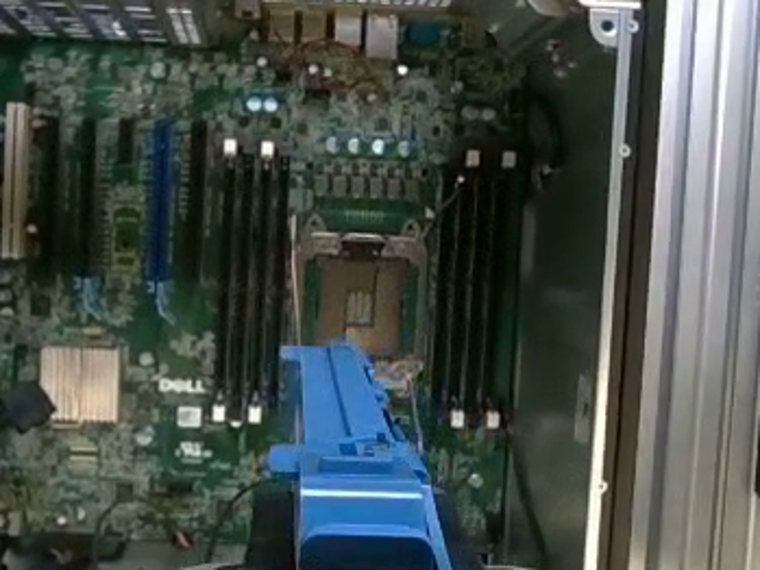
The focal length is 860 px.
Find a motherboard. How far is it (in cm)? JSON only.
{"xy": [179, 212], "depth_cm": 49.0}
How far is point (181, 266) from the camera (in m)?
0.490
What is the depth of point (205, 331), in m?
0.496
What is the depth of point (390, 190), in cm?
48.9
